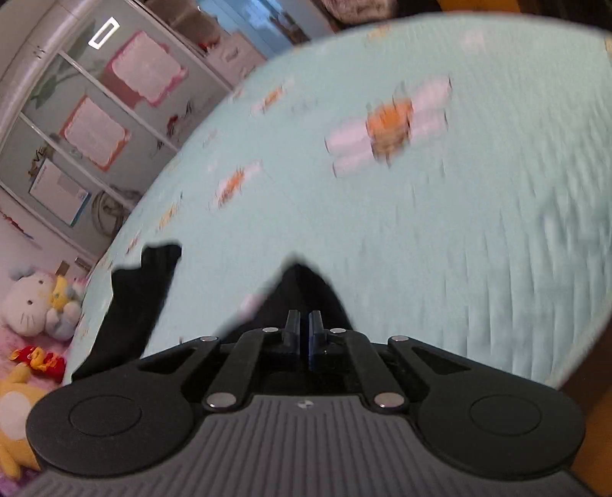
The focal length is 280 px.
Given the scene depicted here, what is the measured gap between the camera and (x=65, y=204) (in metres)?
2.05

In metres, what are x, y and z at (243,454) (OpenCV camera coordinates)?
(-0.012, 0.037, 0.041)

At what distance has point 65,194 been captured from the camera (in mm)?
2031

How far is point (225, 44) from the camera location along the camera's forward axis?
6.993 ft

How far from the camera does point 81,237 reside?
2.23m

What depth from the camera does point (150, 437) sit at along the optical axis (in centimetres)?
4.0

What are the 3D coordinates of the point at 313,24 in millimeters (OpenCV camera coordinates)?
(46, -2021, 1952)

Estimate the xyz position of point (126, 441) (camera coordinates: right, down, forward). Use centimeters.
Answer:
(-3.5, 3.6, 3.7)

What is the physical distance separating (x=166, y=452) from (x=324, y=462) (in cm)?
2.9

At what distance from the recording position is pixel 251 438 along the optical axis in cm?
4.5

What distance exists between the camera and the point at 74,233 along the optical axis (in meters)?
2.18

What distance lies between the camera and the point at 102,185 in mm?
2210

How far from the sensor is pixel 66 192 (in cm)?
203.2
